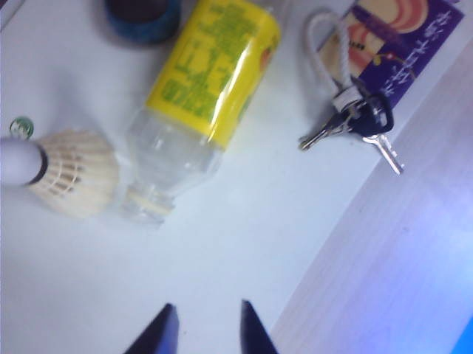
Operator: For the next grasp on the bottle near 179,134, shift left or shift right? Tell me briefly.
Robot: Going by the photo, left.
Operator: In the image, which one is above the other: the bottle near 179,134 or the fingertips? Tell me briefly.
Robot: In the image, the bottle near 179,134 is above the fingertips.
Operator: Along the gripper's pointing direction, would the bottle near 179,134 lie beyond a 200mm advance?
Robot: No.
